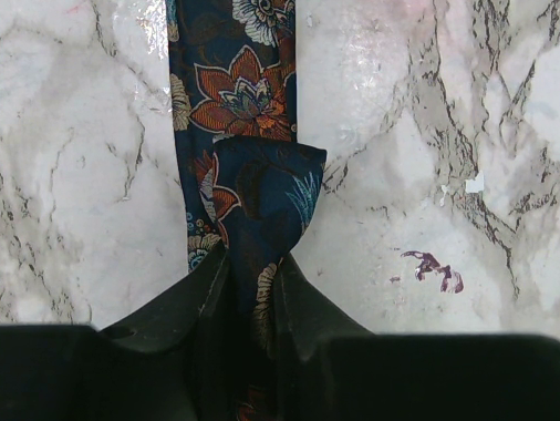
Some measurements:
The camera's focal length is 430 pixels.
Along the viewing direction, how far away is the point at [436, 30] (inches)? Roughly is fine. roughly 6 inches
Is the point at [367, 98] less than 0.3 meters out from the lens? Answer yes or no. yes
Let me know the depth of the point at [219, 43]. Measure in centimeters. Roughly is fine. roughly 14 centimeters
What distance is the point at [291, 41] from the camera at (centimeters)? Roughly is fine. roughly 15 centimeters
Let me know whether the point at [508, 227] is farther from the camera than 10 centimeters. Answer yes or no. yes
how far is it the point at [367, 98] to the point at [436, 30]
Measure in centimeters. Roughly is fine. roughly 3 centimeters
